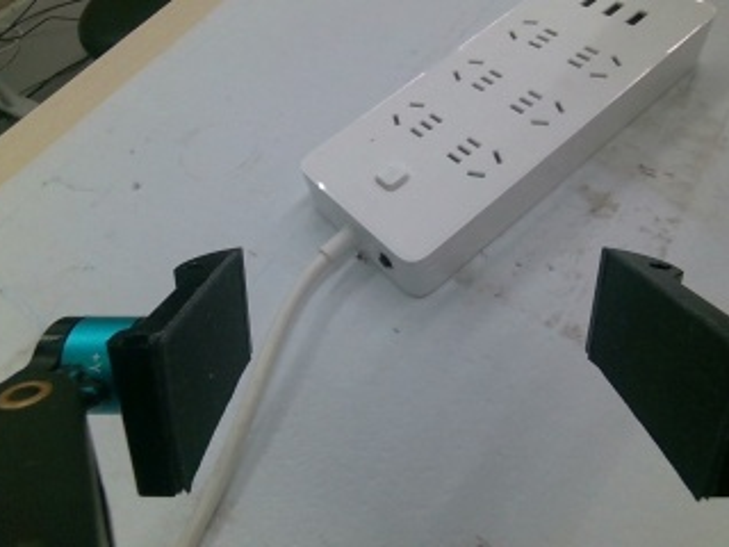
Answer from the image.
| depth to the white power strip @ x=509, y=126 | 23.0 cm |
| the spot at x=515, y=181 z-depth | 21.3 cm |
| measured depth of the spot at x=372, y=349 | 21.7 cm |
| d_depth(the spot at x=224, y=222, the spot at x=616, y=290) | 17.2 cm |
| the spot at x=295, y=67/the spot at x=541, y=188 farther from lens | the spot at x=295, y=67 |
| depth reading for the spot at x=527, y=147 | 22.2 cm |
